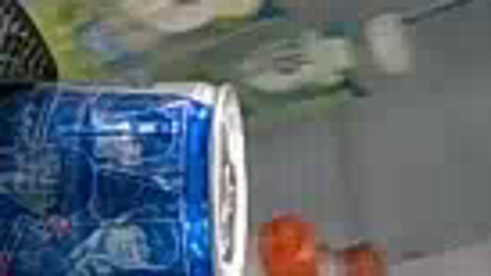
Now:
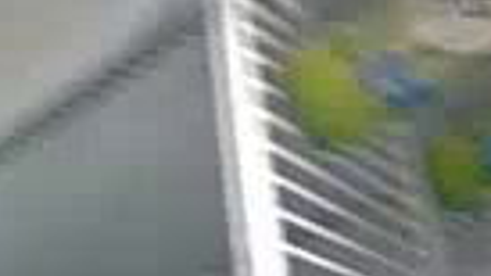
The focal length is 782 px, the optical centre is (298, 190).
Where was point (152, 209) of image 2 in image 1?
out of view
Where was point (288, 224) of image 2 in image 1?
hidden
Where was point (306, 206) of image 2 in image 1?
hidden
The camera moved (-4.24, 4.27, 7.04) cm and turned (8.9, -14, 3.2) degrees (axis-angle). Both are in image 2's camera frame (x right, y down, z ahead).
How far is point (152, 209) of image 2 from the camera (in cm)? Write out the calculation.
In image 1: out of view, so can't triangulate
Depth by eye ≈ 64.0 cm
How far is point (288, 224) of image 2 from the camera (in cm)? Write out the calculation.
In image 1: hidden, so can't triangulate
Depth by eye ≈ 34.1 cm
